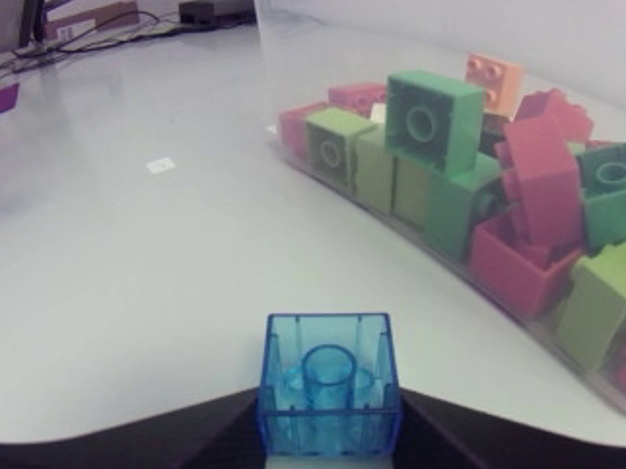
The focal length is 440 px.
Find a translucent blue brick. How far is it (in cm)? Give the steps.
Position in the image: (329, 394)
Opposite edges: (328, 314), (328, 456)
Size in pixels = 456 - 314 = 142 px
Physical size ~ 3.7 cm
Depth = focal length * physical size / size in pixels = 440 * 3.7 / 142 = 11.5 cm
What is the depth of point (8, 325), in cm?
13.9
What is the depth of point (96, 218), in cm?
19.8
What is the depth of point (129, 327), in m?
0.141
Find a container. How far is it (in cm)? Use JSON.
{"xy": [580, 111], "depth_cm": 8.9}
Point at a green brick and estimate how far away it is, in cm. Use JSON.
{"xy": [615, 275], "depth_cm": 10.0}
